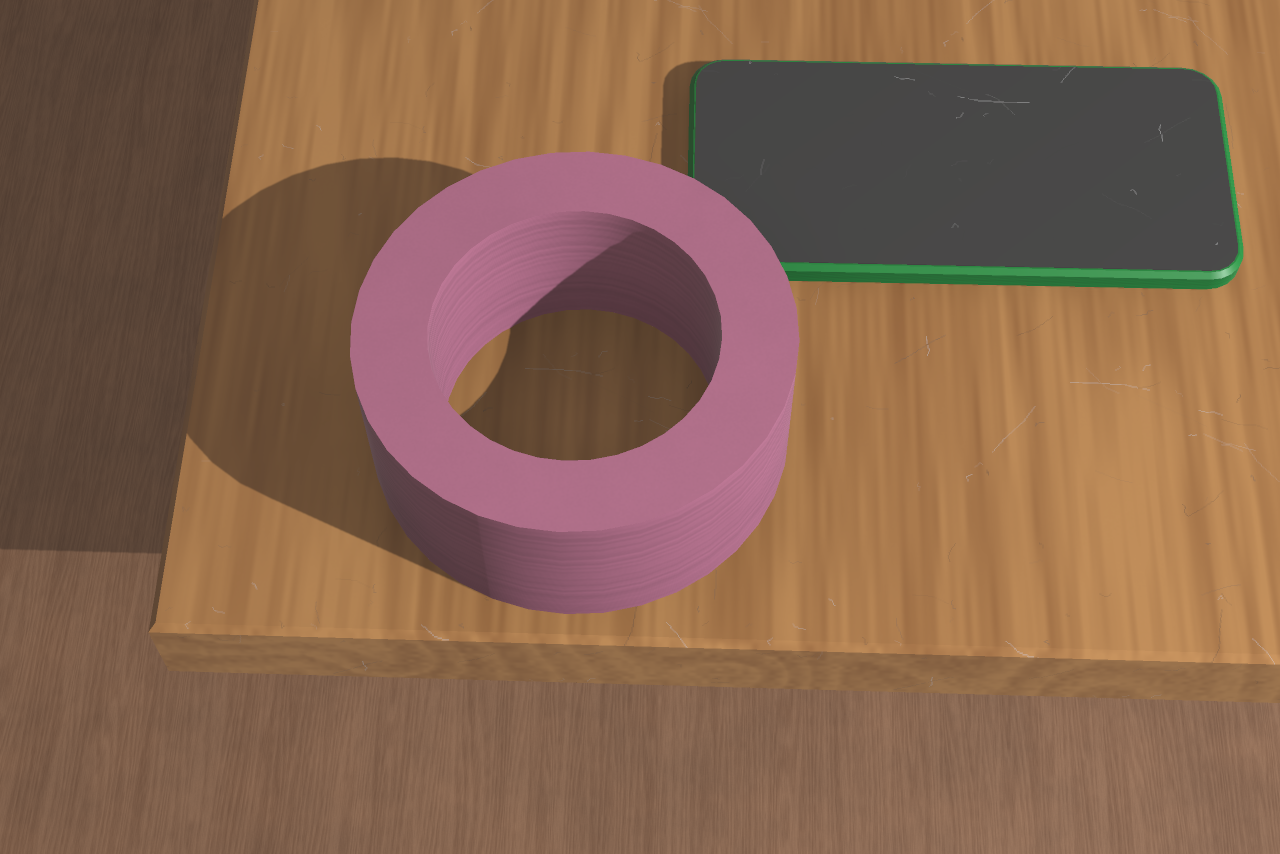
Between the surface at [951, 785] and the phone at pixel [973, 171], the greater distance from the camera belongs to the surface at [951, 785].
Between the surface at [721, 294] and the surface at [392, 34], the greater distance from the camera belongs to the surface at [392, 34].
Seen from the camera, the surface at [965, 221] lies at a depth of 588 millimeters.
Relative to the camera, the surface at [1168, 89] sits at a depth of 611 millimeters.
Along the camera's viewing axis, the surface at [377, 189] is 605 millimeters out.
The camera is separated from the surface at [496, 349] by 577 millimeters.
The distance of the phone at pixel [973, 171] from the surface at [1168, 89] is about 68 millimeters.
